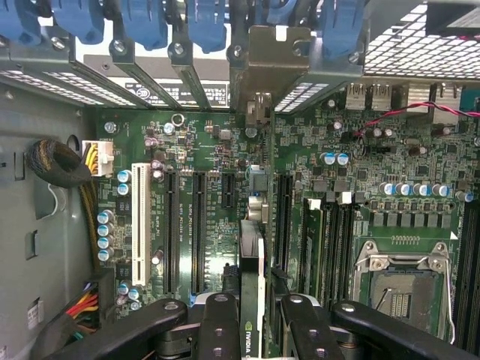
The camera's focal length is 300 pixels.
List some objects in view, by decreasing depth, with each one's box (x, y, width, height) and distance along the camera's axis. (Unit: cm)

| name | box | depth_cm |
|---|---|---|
| black pcie slot | [453, 202, 27, 154] | 22.8 |
| black pcie slot | [322, 204, 32, 106] | 22.1 |
| green computer motherboard | [97, 105, 381, 235] | 22.0 |
| black pcie slot | [164, 172, 15, 122] | 21.5 |
| black pcie slot | [275, 175, 18, 97] | 21.5 |
| black pcie slot | [221, 173, 15, 35] | 21.4 |
| black pcie slot | [191, 172, 16, 122] | 21.4 |
| blue silver capacitor | [98, 248, 17, 14] | 21.1 |
| blue silver capacitor | [97, 235, 16, 14] | 21.1 |
| blue silver capacitor | [97, 223, 16, 14] | 21.0 |
| blue silver capacitor | [97, 209, 17, 15] | 21.0 |
| blue silver capacitor | [117, 170, 15, 13] | 20.7 |
| white pci slot | [131, 163, 20, 123] | 20.2 |
| white power connector | [82, 140, 32, 37] | 19.4 |
| blue plastic clip | [188, 0, 38, 53] | 9.0 |
| blue plastic clip | [320, 0, 44, 60] | 8.9 |
| blue plastic clip | [122, 0, 46, 51] | 8.8 |
| blue plastic clip | [51, 0, 53, 44] | 8.8 |

